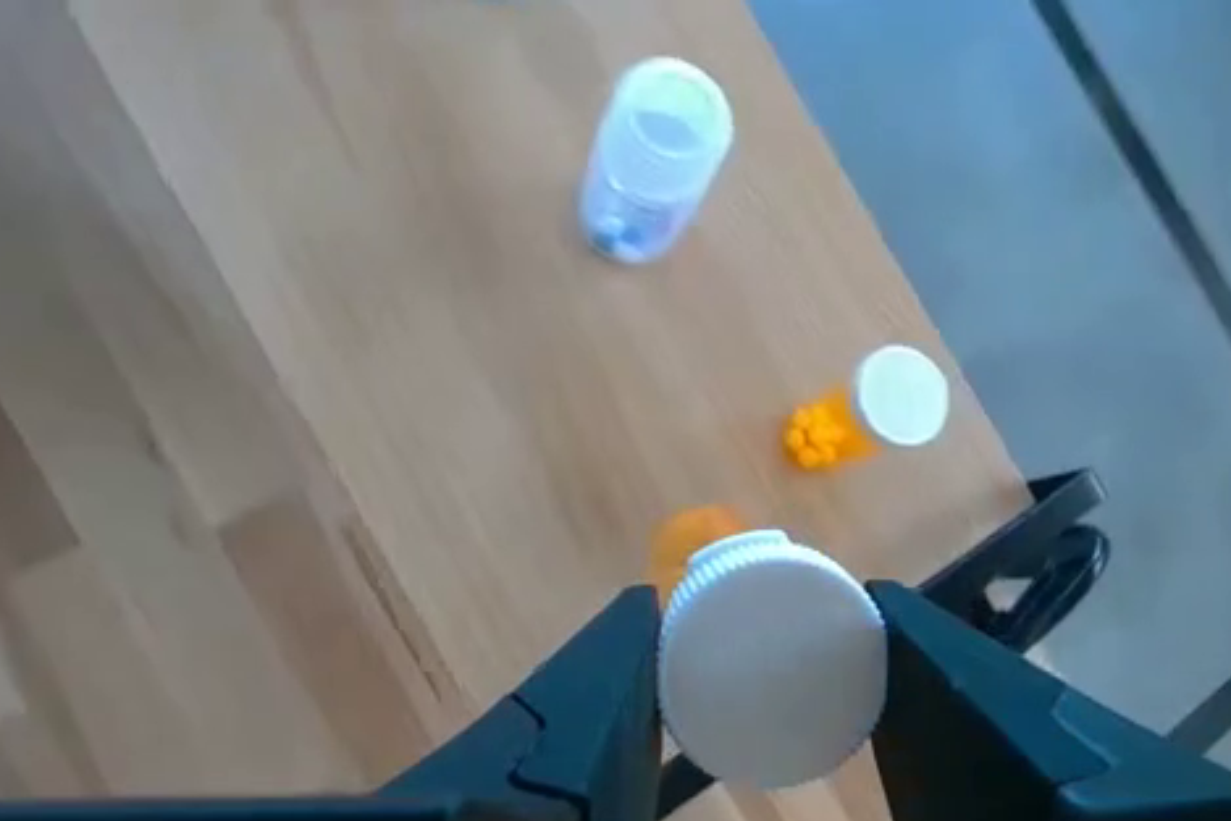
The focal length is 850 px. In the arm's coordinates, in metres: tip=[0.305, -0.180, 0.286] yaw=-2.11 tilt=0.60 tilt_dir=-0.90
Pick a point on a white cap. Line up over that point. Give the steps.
White cap: pixel (770, 659)
Spot straight below the gripper: (772, 618)
Error right in the image ~ -0.005 m
Error up in the image ~ -0.005 m
Image right, in the arm's axes = (cos(yaw), sin(yaw)) = (cos(-2.11), sin(-2.11)) = (-0.513, -0.858)
Image up, in the arm's axes = (-sin(yaw), cos(yaw)) = (0.858, -0.513)
Move = error right * image right + error up * image up = -0.005 * (-0.513, -0.858) + (-0.005) * (0.858, -0.513) = (-0.002, 0.007) m
Goal = tip + move = (0.305, -0.180) + (-0.002, 0.007) = (0.303, -0.173) m
Length of the move = sqrt((-0.002)**2 + 0.007**2) = 0.007 m
Lined up before the move (within 0.02 m)? 0.007 < 0.02, so yes
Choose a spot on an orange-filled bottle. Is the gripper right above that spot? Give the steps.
Orange-filled bottle: pixel (864, 410)
Spot straight below the gripper: (772, 618)
Error right in the image ~ 0.056 m
Error up in the image ~ 0.054 m
Image right, in the arm's axes = (cos(yaw), sin(yaw)) = (cos(-2.11), sin(-2.11)) = (-0.513, -0.858)
Image up, in the arm's axes = (-sin(yaw), cos(yaw)) = (0.858, -0.513)
Move = error right * image right + error up * image up = 0.056 * (-0.513, -0.858) + 0.054 * (0.858, -0.513) = (0.018, -0.076) m
Goal = tip + move = (0.305, -0.180) + (0.018, -0.076) = (0.323, -0.256) m
Length of the move = sqrt(0.018**2 + (-0.076)**2) = 0.078 m
Lined up (within 0.02 m)? 0.078 >= 0.02, so no
